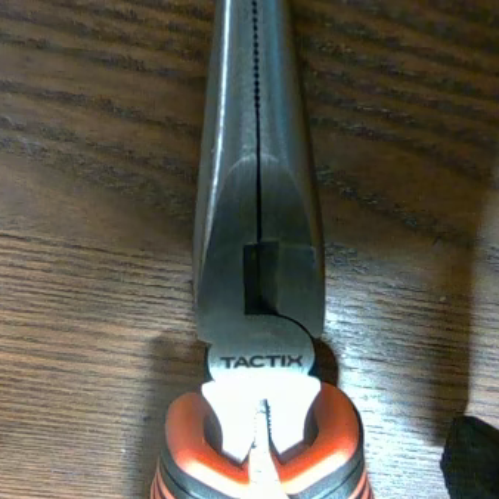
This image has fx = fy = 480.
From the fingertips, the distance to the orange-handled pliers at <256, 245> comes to 49 mm.
